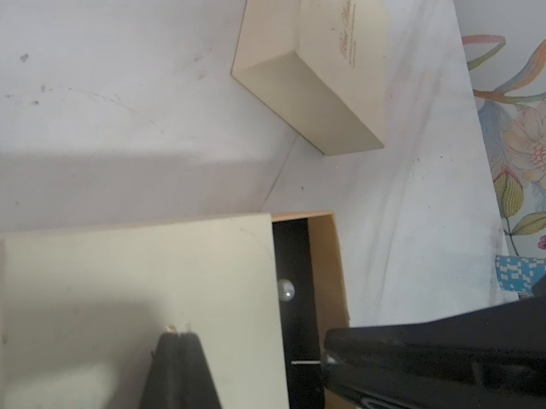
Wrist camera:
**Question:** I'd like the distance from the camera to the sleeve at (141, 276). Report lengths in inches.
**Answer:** 3.4in.

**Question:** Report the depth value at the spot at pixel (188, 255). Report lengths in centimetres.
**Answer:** 10.0cm.

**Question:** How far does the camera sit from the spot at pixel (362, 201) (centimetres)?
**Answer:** 28.0cm.

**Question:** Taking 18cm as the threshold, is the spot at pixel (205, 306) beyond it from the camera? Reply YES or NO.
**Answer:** NO.

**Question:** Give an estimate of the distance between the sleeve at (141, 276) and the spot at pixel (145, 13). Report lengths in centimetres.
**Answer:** 10.3cm.

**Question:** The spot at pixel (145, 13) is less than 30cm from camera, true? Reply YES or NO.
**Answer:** YES.

